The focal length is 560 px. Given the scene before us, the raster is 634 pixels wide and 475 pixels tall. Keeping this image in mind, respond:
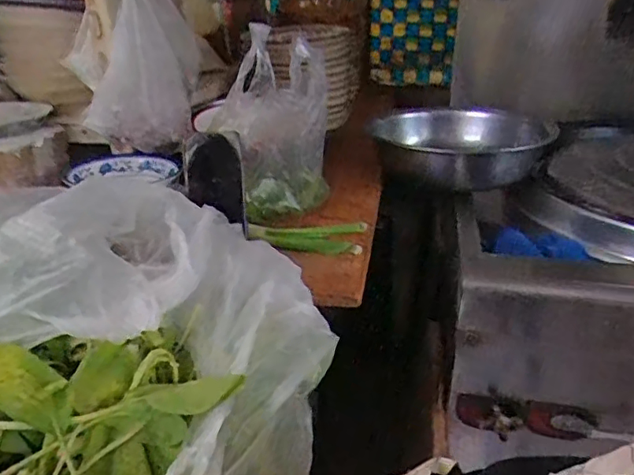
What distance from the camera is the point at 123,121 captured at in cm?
71.7

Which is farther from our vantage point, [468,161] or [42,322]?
[468,161]

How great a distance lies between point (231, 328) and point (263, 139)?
1.201 ft

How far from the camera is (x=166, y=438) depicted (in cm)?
40.2

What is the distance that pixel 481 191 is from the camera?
98.1 centimetres

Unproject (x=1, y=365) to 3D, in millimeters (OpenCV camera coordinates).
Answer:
(-234, 95, 413)

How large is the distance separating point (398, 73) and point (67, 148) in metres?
1.347

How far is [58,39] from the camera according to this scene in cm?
76.7

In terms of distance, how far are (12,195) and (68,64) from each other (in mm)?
293

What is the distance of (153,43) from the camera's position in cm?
76.4

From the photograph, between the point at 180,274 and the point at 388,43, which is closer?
the point at 180,274

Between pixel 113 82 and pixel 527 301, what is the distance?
0.616 metres

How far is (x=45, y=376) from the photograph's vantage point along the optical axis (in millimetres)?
427

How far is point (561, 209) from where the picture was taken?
37.78 inches

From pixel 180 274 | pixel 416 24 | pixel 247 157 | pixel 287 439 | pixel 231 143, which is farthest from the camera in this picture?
pixel 416 24

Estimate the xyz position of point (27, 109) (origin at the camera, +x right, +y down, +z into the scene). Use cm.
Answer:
(-43.4, -19.2, 83.4)

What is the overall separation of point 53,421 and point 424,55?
162.4cm

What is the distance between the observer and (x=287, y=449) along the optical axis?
438mm

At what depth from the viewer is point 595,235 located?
3.005ft

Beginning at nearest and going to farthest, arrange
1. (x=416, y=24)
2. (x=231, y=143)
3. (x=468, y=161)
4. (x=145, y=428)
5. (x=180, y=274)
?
(x=145, y=428)
(x=180, y=274)
(x=231, y=143)
(x=468, y=161)
(x=416, y=24)

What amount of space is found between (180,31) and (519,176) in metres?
0.631

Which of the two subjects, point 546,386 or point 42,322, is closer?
point 42,322

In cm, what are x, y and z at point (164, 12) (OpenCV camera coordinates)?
(-21.9, -32.5, 80.2)
